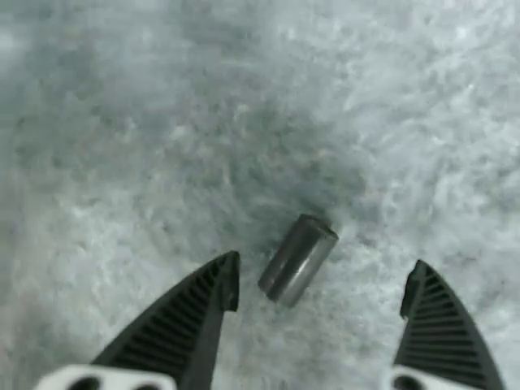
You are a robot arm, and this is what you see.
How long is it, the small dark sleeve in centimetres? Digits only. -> 3.7
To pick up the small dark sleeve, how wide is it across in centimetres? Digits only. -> 1.7
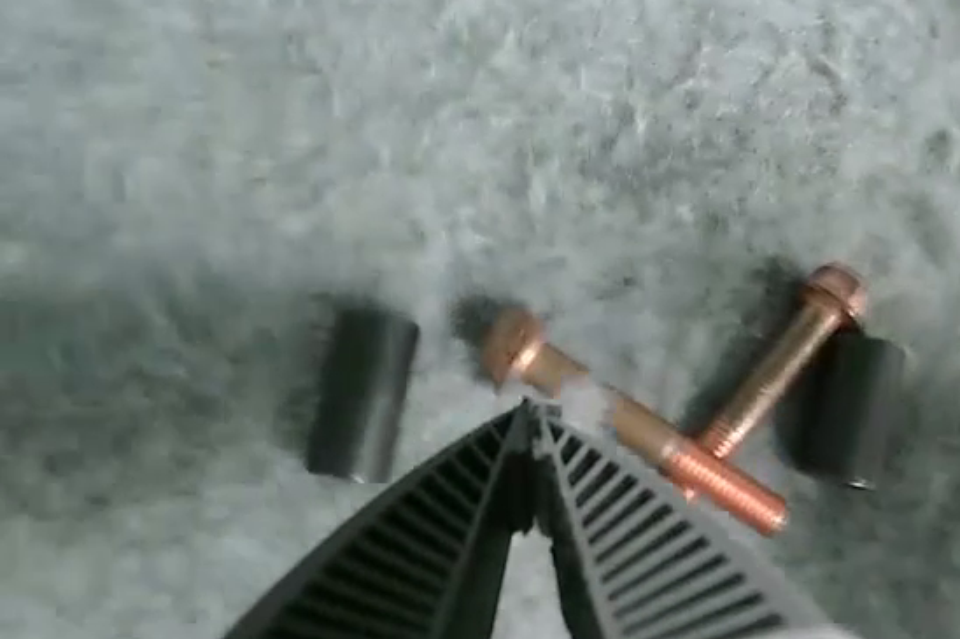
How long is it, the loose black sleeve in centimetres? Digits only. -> 3.5
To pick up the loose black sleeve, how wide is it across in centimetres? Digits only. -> 1.7
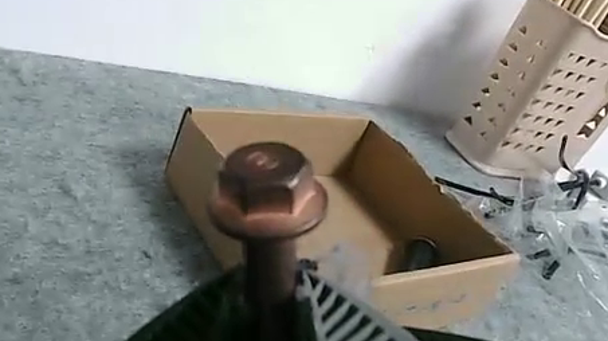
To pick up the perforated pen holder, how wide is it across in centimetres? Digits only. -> 13.0
